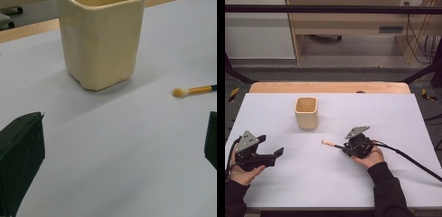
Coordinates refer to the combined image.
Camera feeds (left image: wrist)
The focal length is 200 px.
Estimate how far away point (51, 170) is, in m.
0.191
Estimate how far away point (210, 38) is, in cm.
38.8
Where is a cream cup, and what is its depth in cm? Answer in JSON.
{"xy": [101, 40], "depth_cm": 21.2}
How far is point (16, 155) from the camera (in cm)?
7.1
